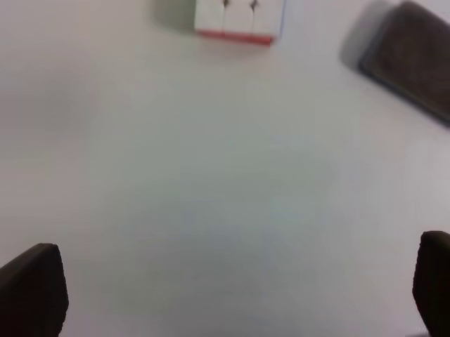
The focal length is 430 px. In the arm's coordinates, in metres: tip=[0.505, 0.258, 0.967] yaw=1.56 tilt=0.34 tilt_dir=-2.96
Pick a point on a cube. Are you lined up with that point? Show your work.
Cube: pixel (254, 21)
Spot straight below the gripper: (249, 181)
Offset right in the picture ≈ 0.007 m
Offset up in the picture ≈ 0.109 m
Picture right, in the arm's axes = (cos(yaw), sin(yaw)) = (cos(1.56), sin(1.56)) = (0.011, 1.000)
Picture up, in the arm's axes = (-sin(yaw), cos(yaw)) = (-1.000, 0.011)
Move = offset right × picture right + offset up × picture up = 0.007 × (0.011, 1.000) + 0.109 × (-1.000, 0.011) = (-0.109, 0.008) m
New position = tip + move = (0.505, 0.258) + (-0.109, 0.008) = (0.396, 0.266) m
Length of the move = √((-0.109)² + 0.008²) = 0.109 m
Lined up (within 0.02 m)? 0.109 ≥ 0.02, so no
